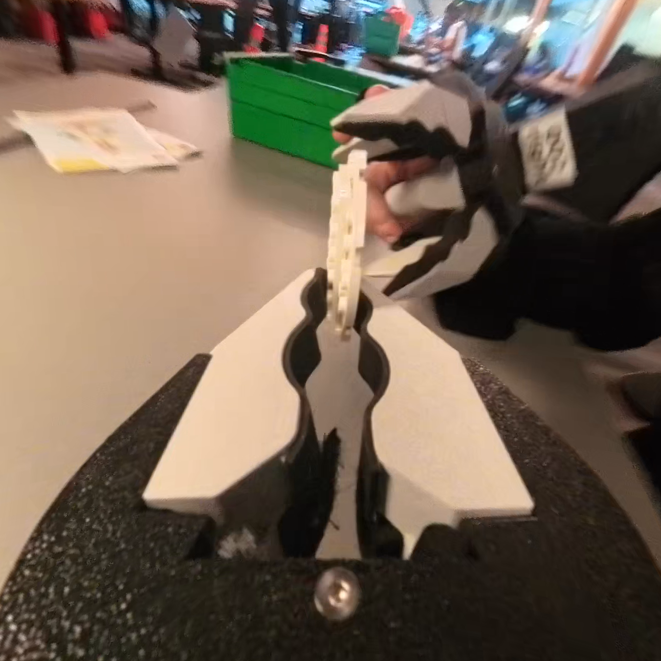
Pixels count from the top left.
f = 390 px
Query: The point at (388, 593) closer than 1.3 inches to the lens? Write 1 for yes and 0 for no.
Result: 0
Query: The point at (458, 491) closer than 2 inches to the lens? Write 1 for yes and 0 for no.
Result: 0
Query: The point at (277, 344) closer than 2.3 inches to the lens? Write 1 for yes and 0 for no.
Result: 0
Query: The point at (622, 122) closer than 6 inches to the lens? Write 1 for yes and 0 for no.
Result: 0
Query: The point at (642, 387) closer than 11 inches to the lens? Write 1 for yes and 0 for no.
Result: 0
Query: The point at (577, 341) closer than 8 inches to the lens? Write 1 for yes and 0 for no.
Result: 0
